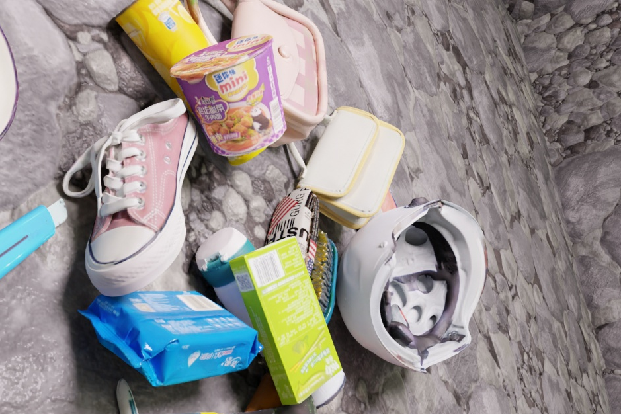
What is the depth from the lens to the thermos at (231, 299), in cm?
67.7
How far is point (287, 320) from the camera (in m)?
0.614
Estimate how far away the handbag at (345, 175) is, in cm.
87.5
